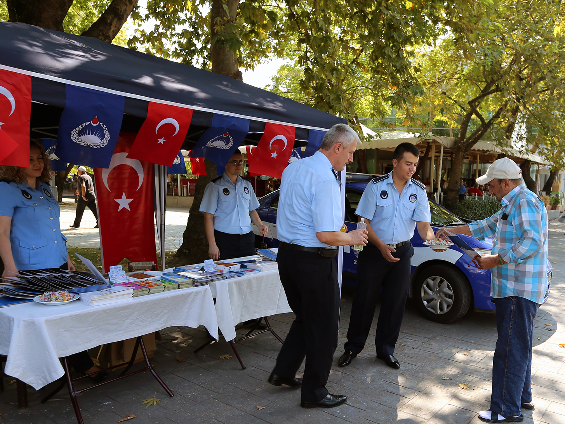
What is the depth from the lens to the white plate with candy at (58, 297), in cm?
326.4
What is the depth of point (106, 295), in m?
3.40
